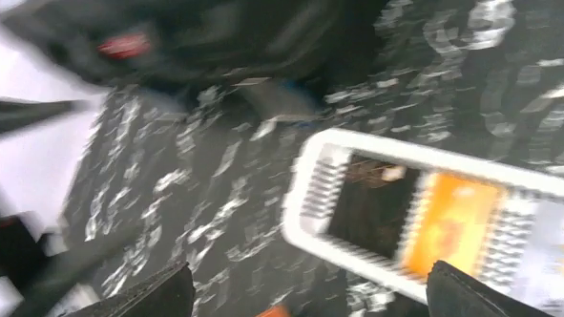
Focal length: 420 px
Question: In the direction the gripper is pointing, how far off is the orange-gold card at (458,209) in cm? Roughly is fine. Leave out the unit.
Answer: 13

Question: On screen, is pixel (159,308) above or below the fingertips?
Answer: below

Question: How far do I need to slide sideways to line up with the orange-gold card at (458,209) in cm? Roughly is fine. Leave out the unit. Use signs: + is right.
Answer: 12

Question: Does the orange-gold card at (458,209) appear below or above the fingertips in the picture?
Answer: above

